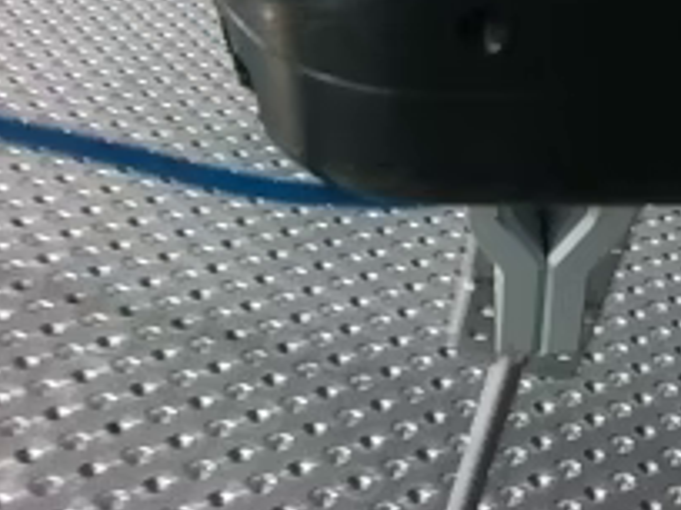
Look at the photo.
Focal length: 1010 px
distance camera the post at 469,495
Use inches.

10.0 in.

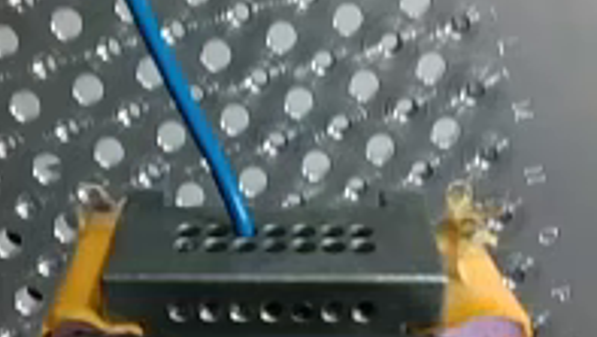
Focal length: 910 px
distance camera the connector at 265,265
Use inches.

4.3 in.

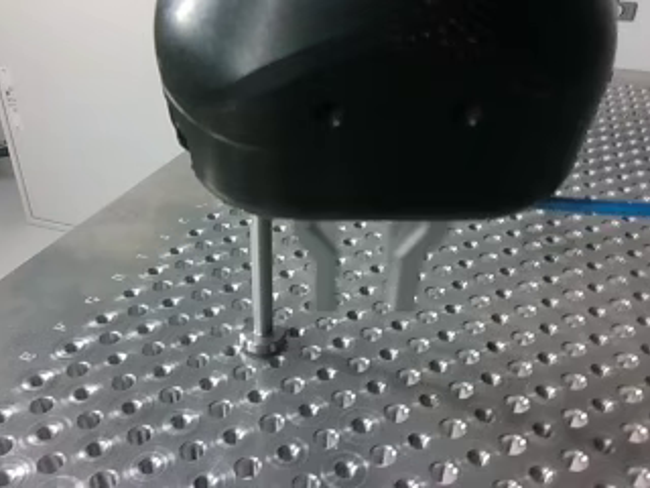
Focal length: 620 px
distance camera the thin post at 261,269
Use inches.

9.2 in.

